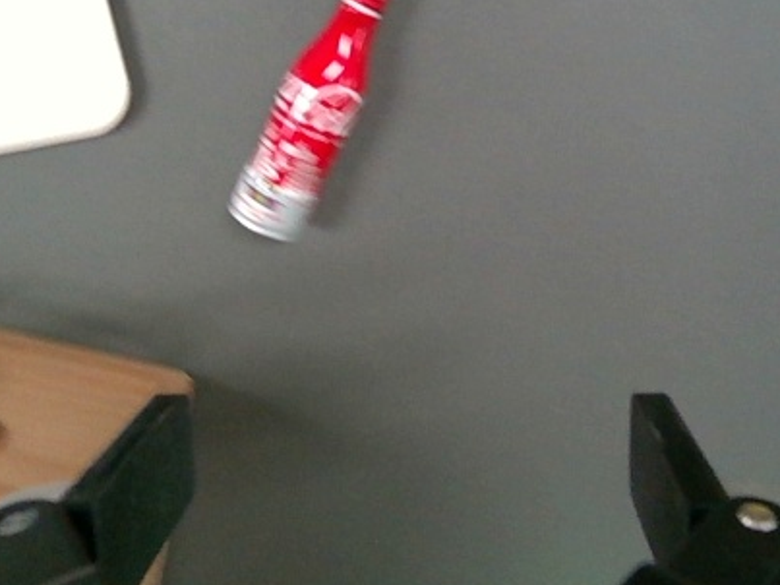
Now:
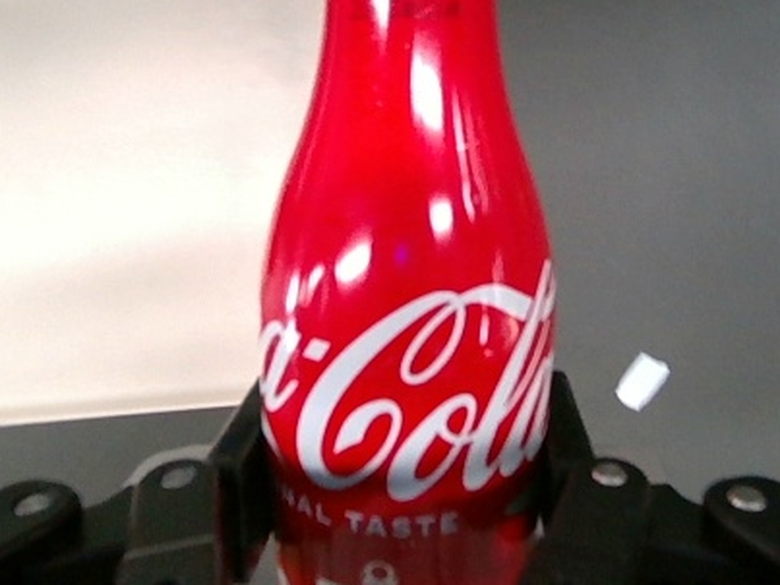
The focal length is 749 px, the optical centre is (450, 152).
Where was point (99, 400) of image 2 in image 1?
out of view
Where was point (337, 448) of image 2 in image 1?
moved
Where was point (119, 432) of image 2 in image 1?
out of view
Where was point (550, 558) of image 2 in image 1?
on the gripper
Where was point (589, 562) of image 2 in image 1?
on the gripper
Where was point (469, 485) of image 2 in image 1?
moved
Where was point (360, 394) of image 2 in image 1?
moved
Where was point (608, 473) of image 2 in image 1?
on the gripper
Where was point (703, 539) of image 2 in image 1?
on the gripper
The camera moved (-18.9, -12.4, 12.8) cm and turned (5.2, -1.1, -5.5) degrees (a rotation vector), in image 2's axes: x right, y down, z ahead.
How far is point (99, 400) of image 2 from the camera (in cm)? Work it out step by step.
In image 1: out of view, so can't triangulate
Depth by eye: about 42.0 cm
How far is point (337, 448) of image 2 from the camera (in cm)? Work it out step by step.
In image 1: it moved, so can't triangulate
Depth by eye: about 10.9 cm
